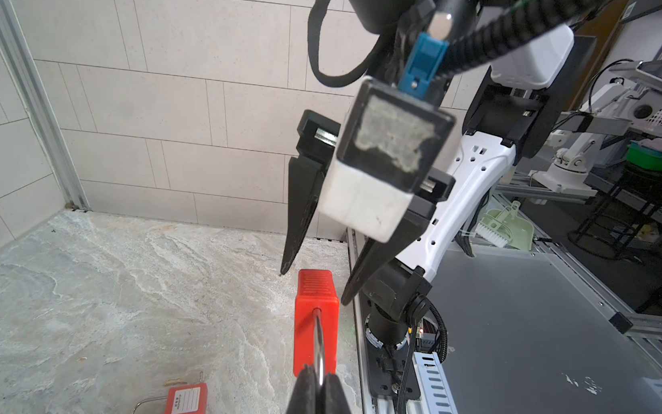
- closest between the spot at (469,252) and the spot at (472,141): The spot at (472,141).
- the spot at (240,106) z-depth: 0.60 meters.
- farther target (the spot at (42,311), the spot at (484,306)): The spot at (484,306).
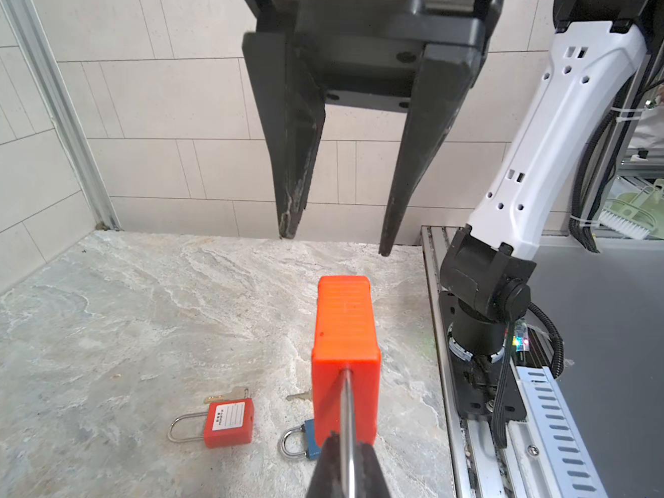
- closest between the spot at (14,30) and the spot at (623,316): The spot at (623,316).
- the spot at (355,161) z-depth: 0.67 meters.
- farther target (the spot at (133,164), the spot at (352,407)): The spot at (133,164).
